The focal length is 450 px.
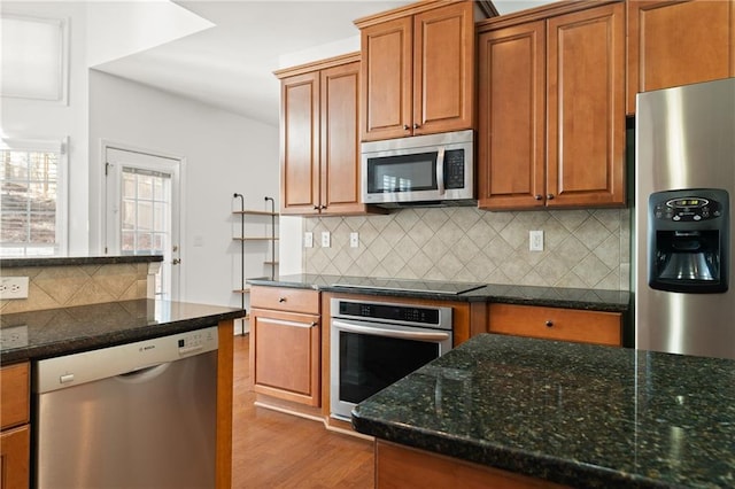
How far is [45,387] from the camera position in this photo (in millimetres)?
1259

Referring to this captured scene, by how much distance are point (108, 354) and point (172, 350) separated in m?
0.22

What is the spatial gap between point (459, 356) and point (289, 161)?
2.65 m

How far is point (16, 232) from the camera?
13.1ft

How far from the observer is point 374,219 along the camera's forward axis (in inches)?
132

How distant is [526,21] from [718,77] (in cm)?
97

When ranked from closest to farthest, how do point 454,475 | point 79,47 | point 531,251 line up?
1. point 454,475
2. point 531,251
3. point 79,47

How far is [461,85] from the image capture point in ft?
8.68

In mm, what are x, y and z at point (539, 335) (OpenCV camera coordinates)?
(833, 443, 2207)

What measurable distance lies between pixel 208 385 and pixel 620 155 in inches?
86.4

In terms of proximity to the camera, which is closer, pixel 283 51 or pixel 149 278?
pixel 149 278

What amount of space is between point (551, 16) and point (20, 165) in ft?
14.4

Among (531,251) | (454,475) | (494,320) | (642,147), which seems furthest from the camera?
(531,251)

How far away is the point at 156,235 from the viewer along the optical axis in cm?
475

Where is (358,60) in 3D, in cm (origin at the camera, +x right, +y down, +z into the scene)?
(-6, -124, 307)

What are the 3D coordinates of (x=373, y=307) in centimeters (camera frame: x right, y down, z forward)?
(4, 36, 262)

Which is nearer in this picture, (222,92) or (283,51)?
(283,51)

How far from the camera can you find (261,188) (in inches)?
236

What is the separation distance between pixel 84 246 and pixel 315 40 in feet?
8.94

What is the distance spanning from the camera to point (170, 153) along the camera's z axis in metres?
4.78

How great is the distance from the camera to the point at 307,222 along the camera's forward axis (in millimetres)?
3676

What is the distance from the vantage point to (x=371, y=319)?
2.63 meters

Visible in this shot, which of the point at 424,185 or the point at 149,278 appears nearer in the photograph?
the point at 149,278
